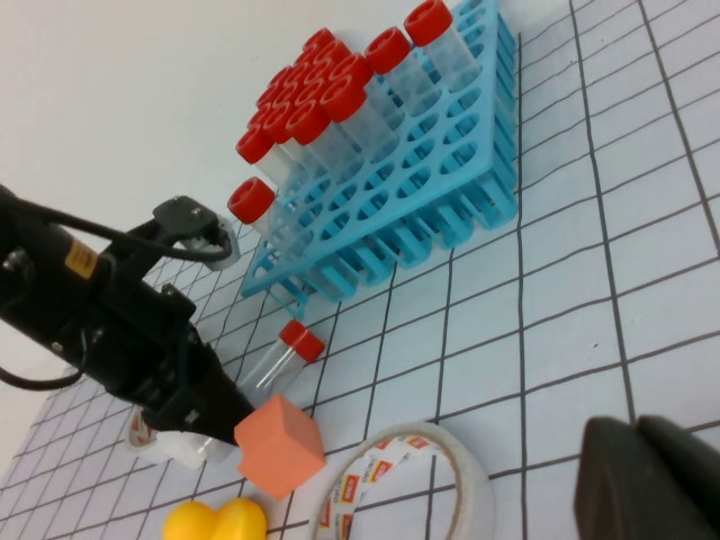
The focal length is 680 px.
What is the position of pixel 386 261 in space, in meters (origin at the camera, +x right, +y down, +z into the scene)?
(0.024, -0.011, 0.452)

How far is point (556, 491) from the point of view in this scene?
274 millimetres

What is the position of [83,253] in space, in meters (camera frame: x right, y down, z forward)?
(-0.138, -0.013, 0.354)

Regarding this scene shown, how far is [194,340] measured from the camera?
1.326 ft

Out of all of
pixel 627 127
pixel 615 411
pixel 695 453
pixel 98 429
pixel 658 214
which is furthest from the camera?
pixel 98 429

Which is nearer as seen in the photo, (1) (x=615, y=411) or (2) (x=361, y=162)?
(1) (x=615, y=411)

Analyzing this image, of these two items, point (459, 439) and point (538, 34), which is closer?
point (459, 439)

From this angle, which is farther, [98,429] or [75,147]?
[75,147]

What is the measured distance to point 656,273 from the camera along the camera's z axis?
0.312 meters

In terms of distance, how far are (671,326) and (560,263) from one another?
7.6cm

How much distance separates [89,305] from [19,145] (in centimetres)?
50.7

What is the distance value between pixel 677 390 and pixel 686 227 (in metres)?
0.089

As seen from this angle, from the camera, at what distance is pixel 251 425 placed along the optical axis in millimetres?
379

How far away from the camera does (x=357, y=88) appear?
0.442 m

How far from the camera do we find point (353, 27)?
0.611 metres

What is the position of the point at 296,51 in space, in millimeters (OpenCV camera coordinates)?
(-51, -212, 637)

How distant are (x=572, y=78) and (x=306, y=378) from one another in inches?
10.63

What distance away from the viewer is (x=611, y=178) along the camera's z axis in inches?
14.72

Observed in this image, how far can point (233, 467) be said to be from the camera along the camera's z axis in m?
0.429

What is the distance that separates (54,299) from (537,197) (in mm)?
271

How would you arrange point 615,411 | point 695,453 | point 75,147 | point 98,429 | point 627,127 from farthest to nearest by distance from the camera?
point 75,147 > point 98,429 > point 627,127 > point 615,411 > point 695,453

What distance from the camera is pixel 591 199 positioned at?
37.3cm

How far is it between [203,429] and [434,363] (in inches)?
5.79
